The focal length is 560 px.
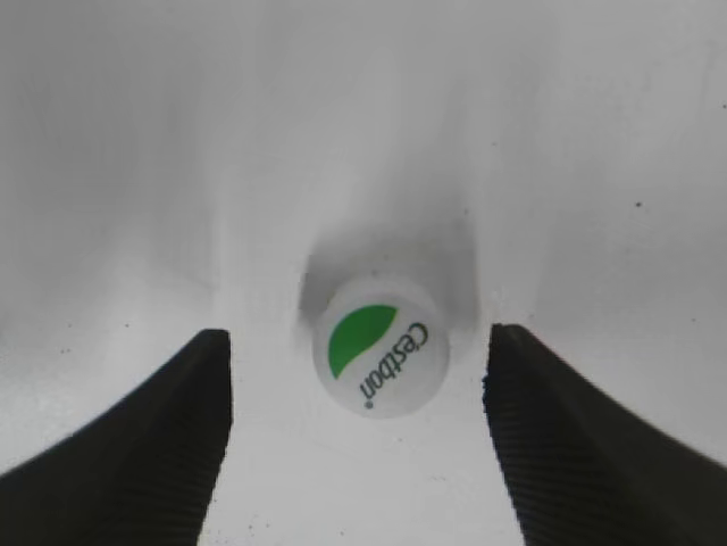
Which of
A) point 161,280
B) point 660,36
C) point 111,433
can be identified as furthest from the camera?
point 161,280

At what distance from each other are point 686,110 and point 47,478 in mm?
129

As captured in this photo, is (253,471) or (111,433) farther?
(253,471)

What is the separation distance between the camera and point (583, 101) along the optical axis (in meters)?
0.118

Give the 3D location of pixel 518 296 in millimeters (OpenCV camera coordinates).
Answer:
(35, 10, 127)

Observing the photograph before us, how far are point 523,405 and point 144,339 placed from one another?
9.1 cm

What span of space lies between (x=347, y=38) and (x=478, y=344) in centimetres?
7.4

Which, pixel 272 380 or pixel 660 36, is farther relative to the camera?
pixel 272 380

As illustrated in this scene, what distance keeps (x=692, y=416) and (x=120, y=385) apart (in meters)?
0.137

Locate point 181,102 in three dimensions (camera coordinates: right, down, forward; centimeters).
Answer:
(-4.2, -3.4, 12.6)

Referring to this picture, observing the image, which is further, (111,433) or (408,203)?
(408,203)

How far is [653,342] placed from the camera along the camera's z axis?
0.126 m

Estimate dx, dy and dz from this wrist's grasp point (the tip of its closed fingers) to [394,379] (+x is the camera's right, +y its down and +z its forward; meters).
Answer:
(0.007, 0.002, 0.001)

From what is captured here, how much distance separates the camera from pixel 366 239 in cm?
12.8

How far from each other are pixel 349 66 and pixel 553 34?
0.141ft

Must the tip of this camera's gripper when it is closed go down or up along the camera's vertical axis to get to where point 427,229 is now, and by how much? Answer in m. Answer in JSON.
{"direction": "up", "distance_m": 0.031}

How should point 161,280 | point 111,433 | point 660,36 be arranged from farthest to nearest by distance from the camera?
point 161,280, point 660,36, point 111,433

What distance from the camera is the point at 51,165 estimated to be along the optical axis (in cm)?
13.1

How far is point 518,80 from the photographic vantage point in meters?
0.118

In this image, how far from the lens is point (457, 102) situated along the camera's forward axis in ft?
0.394

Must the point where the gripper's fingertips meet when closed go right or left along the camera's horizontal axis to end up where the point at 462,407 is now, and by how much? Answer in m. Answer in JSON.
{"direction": "right", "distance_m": 0.024}

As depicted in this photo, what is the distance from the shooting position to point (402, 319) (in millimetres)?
119

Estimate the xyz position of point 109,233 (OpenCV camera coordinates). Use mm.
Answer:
(-61, -4, 133)

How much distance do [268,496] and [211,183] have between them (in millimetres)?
80

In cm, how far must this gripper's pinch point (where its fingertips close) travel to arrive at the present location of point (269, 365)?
2.7

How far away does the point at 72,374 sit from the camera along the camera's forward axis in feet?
0.465

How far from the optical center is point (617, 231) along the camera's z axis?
0.122 metres
